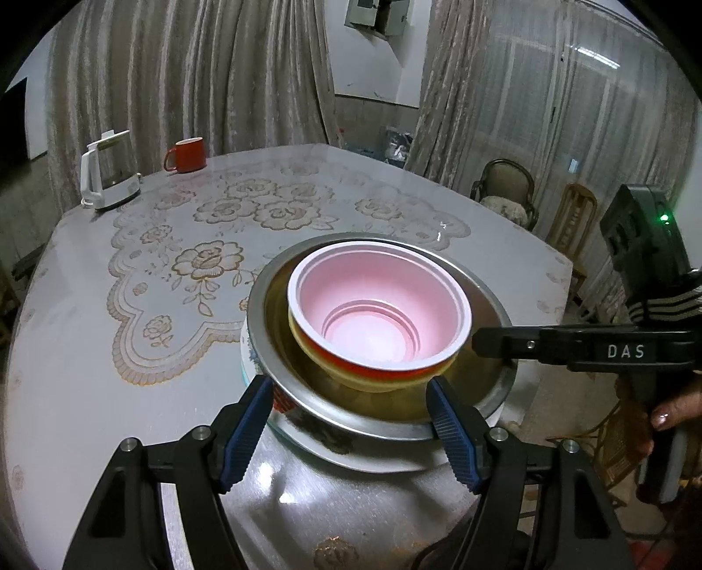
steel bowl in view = Y.
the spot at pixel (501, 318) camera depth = 17 centimetres.
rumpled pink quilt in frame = N.
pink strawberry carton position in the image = No pink strawberry carton visible.
